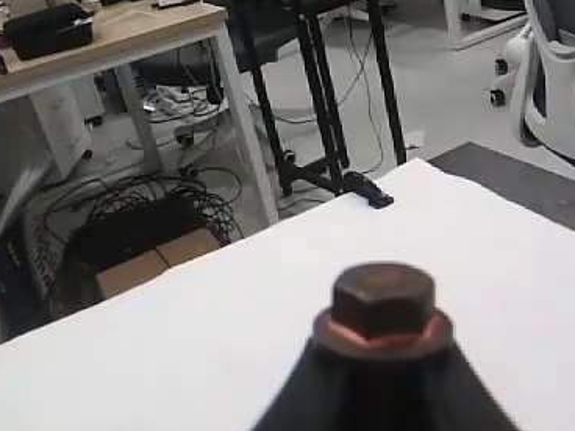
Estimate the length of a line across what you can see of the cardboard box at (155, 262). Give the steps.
Actual size: about 29.5 cm
Endpoints: (100, 288), (214, 236)
Size in the image = sqrt((214 - 100)^2 + (288 - 236)^2) = 125 px
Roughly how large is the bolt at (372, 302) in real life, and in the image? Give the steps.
Actual size: about 1.4 cm
Endpoints: (333, 302), (435, 302)
Size in the image = 435 - 333 = 102 px
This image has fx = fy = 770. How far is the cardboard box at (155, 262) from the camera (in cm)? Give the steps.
Depth = focal length * actual size / size in the image = 770 * 29.5 / 125 = 181.7 cm
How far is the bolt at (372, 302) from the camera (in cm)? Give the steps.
Depth = focal length * actual size / size in the image = 770 * 1.4 / 102 = 10.6 cm
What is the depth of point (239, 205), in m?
2.354
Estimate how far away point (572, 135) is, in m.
1.500
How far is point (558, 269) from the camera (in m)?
0.599
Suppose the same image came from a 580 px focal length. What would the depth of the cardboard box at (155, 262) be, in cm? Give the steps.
Depth = focal length * actual size / size in the image = 580 * 29.5 / 125 = 136.9 cm
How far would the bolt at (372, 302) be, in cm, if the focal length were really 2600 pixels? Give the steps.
Depth = focal length * actual size / size in the image = 2600 * 1.4 / 102 = 35.7 cm
